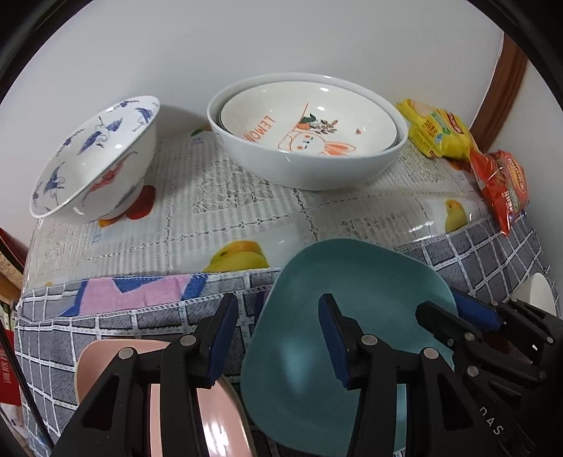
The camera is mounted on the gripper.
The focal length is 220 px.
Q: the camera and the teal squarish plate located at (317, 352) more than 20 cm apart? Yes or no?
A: No
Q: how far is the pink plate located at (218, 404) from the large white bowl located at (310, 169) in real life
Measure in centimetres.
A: approx 15.8 cm
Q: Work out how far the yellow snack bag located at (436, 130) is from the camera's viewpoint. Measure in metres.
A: Its depth is about 0.204 m.
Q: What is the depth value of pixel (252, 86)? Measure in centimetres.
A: The camera is 21.0 cm from pixel (252, 86).
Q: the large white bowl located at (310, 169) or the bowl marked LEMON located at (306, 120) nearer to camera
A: That's the large white bowl.
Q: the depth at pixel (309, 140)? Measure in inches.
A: I'd say 8.7 in.
